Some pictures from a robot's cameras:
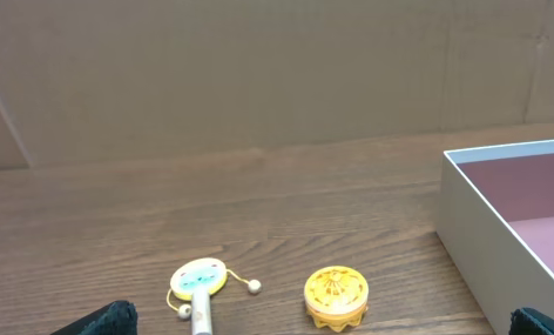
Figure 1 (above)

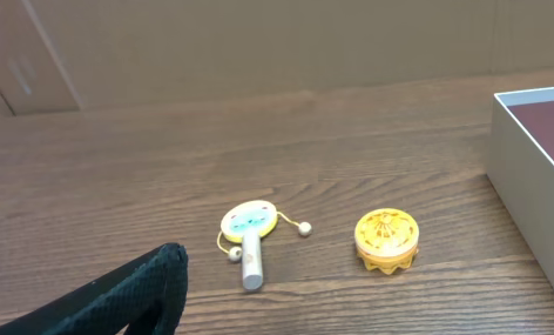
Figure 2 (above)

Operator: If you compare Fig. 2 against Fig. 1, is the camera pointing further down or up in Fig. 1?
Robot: up
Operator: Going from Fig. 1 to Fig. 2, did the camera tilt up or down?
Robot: down
